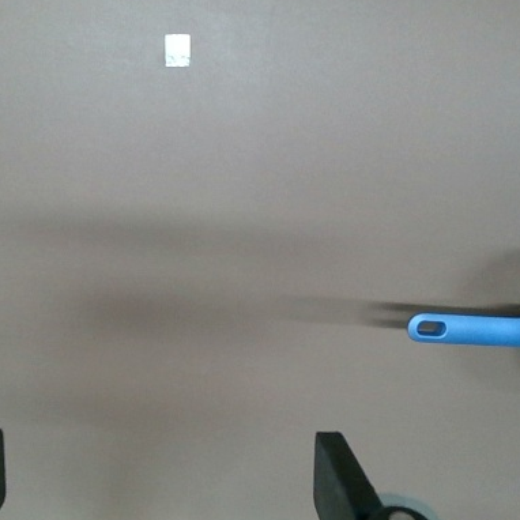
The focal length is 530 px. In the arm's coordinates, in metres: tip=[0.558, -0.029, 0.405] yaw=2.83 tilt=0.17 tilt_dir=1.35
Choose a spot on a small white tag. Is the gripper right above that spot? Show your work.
Small white tag: at (179, 51)
Where the gripper would land: (178, 200)
Offset right in the picture ≈ 0.003 m
Offset up in the picture ≈ 0.153 m
Picture right, in the arm's axes = (cos(yaw), sin(yaw)) = (cos(2.83), sin(2.83)) = (-0.952, 0.307)
Picture up, in the arm's axes = (-sin(yaw), cos(yaw)) = (-0.307, -0.952)
Move = offset right × picture right + offset up × picture up = 0.003 × (-0.952, 0.307) + 0.153 × (-0.307, -0.952) = (-0.050, -0.145) m
New position = tip + move = (0.558, -0.029) + (-0.050, -0.145) = (0.508, -0.174) m
Length of the move = √((-0.050)² + (-0.145)²) = 0.153 m
Lined up (within 0.02 m)? 0.153 ≥ 0.02, so no
